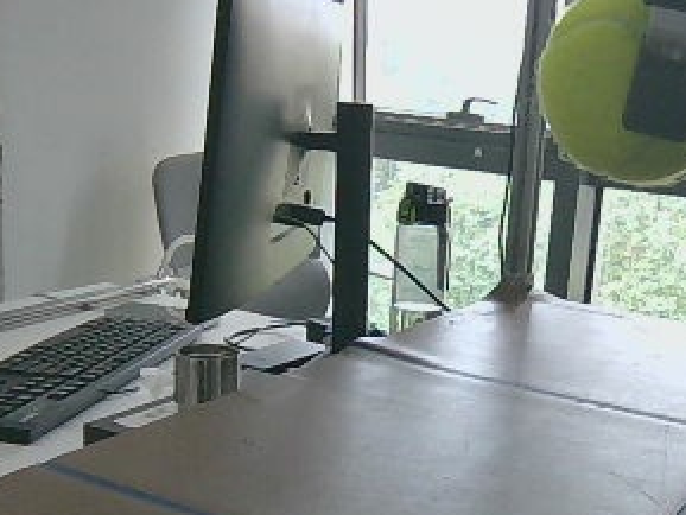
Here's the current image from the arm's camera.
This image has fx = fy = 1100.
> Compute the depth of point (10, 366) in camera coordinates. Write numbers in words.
four feet
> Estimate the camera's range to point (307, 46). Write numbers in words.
four feet
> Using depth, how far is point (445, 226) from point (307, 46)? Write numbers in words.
one foot
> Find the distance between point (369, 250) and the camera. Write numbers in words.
four feet
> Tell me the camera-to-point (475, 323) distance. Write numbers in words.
four feet
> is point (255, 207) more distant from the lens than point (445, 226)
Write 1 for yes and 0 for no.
0
